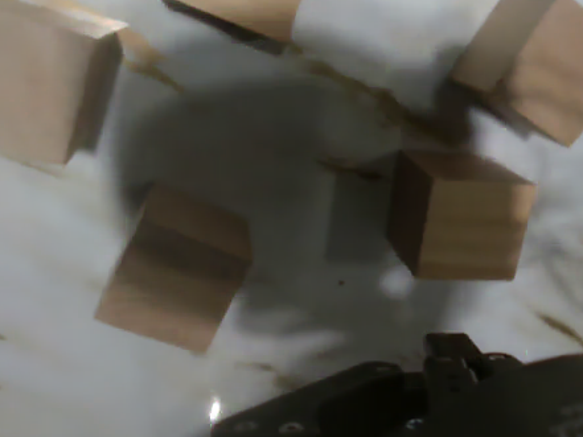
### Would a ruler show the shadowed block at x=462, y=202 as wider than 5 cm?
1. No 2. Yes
2

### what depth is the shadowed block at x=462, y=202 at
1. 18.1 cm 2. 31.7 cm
2

